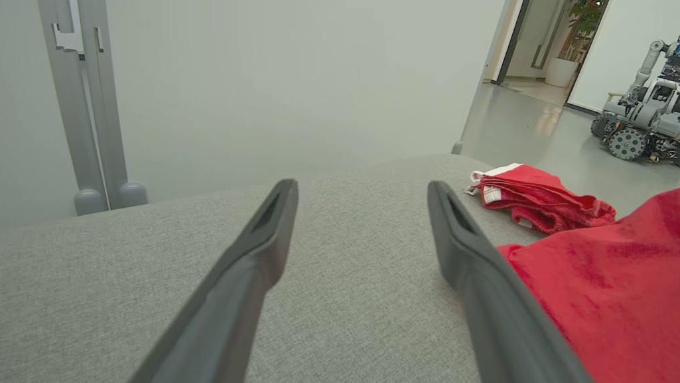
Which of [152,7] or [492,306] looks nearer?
[492,306]

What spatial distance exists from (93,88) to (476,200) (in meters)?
0.605

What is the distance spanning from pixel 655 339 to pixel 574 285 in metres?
0.060

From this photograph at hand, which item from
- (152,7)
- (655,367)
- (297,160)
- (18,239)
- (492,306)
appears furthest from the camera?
(297,160)

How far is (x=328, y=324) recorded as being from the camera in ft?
0.781

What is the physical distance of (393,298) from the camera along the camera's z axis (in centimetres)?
27.0

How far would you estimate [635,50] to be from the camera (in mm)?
3150

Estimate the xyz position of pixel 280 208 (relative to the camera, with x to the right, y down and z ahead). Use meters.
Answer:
(-0.016, 0.005, 0.090)

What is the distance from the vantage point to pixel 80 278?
24.4 centimetres

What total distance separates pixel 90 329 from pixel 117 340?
2.1cm

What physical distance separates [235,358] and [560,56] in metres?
5.314

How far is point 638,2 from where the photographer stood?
311.7 centimetres

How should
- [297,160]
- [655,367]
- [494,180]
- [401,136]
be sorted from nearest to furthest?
[655,367], [494,180], [297,160], [401,136]

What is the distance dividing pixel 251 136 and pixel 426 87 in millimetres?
525

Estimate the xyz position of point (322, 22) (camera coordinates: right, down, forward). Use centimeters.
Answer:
(-3.7, -34.8, 64.7)

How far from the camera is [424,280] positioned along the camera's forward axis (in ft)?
0.964

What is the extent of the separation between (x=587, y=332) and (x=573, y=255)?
0.226 feet

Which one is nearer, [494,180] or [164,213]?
[164,213]

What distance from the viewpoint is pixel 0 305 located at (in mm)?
214

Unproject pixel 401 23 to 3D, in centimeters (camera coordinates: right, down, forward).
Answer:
(15.0, -40.8, 75.8)

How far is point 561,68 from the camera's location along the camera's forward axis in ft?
13.351

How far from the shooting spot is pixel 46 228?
0.299 metres

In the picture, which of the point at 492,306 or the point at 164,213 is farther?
the point at 164,213
